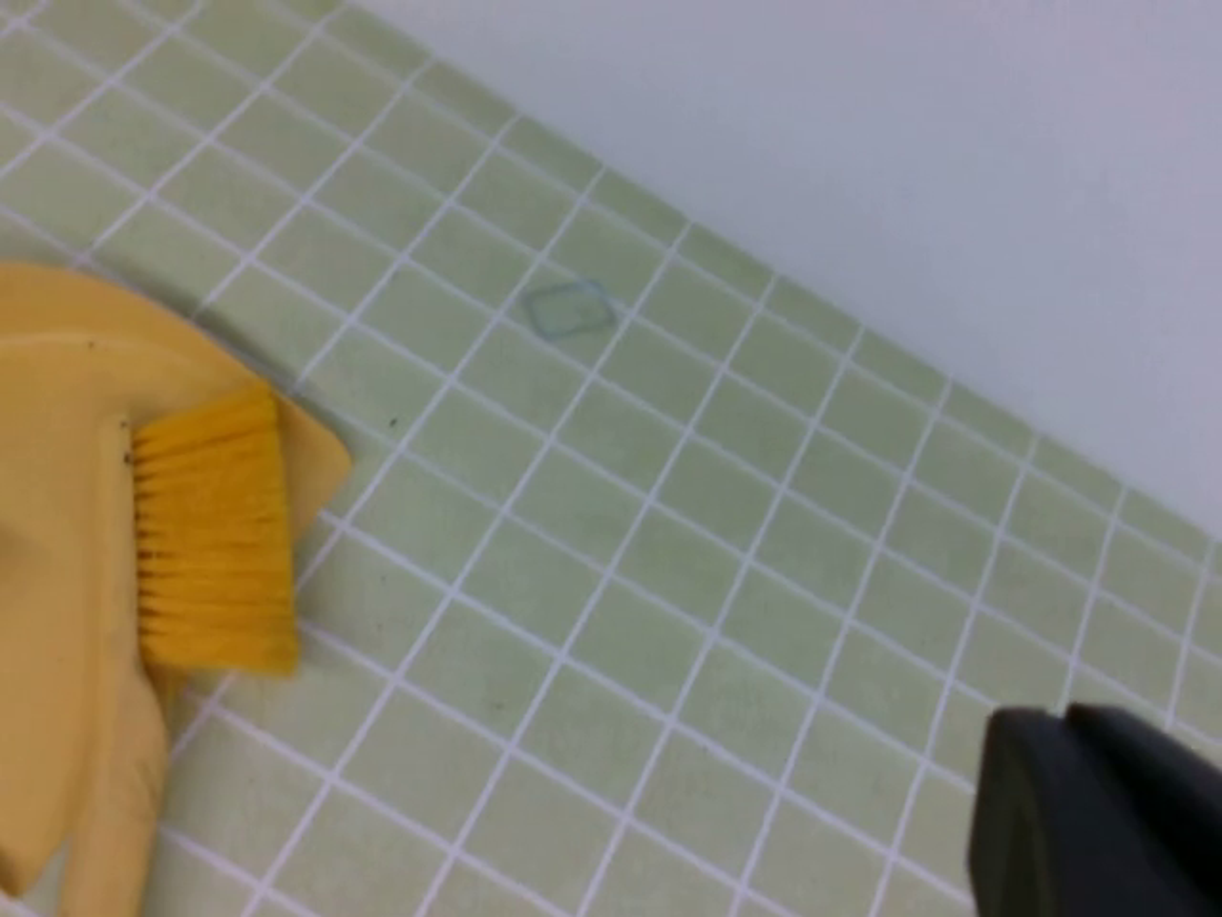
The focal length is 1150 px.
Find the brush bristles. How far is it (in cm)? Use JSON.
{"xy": [216, 554], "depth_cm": 42.6}
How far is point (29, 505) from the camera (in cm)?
41.5
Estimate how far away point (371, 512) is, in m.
0.45
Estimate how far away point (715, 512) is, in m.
0.50
